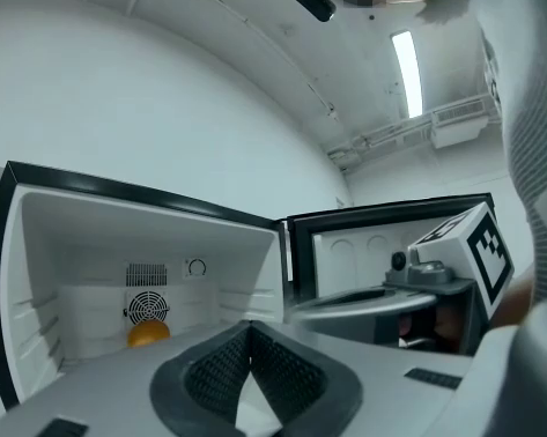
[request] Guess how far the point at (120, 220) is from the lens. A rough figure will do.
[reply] Approx. 0.16 m.
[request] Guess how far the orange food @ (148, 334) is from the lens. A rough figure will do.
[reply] Approx. 0.20 m.
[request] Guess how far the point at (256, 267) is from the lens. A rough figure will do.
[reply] Approx. 0.34 m.
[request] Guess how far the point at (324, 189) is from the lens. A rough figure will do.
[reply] Approx. 2.39 m.
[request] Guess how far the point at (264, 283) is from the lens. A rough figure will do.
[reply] Approx. 0.32 m.
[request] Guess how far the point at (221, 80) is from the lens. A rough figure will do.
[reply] Approx. 1.36 m.
